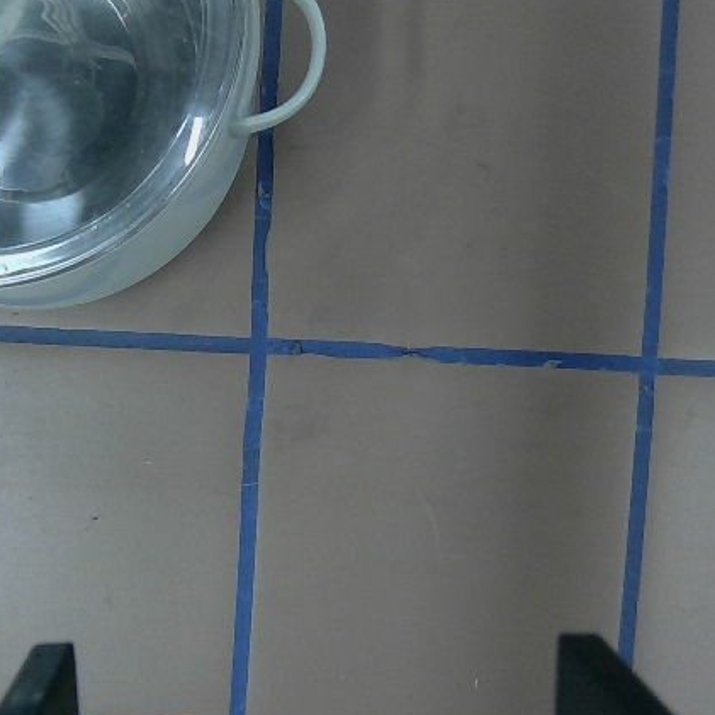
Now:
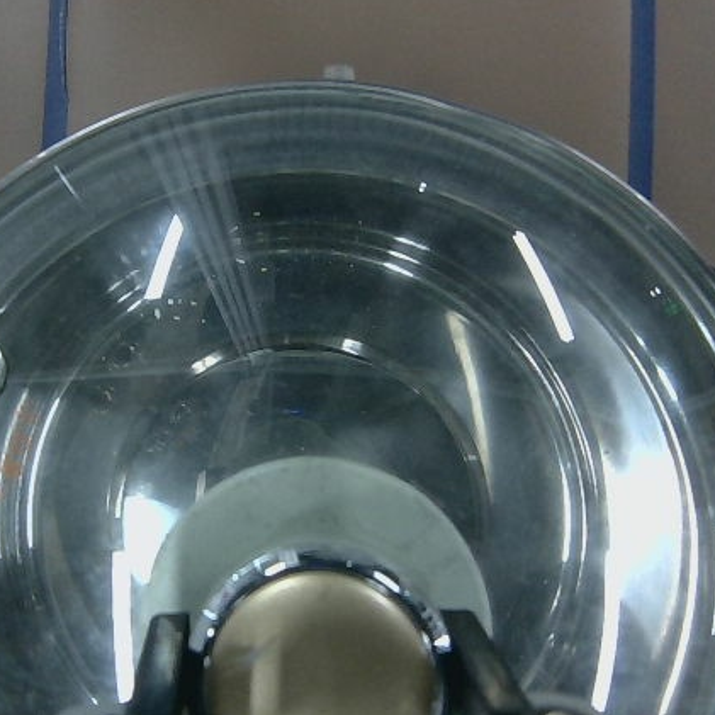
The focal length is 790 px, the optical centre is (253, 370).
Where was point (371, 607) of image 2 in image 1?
out of view
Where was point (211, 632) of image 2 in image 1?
out of view
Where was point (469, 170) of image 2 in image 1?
out of view
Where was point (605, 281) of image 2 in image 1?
out of view
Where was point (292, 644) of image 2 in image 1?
out of view
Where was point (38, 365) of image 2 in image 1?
out of view
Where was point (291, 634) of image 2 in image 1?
out of view
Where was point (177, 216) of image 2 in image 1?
out of view
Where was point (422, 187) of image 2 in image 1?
out of view
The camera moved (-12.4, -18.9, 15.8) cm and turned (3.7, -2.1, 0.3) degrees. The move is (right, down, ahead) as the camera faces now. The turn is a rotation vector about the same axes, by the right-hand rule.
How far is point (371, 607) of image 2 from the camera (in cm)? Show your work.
Same point in image 1: out of view, so can't triangulate
Depth by eye ~ 13.3 cm
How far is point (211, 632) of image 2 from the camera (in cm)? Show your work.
Same point in image 1: out of view, so can't triangulate
Depth by eye ~ 13.4 cm
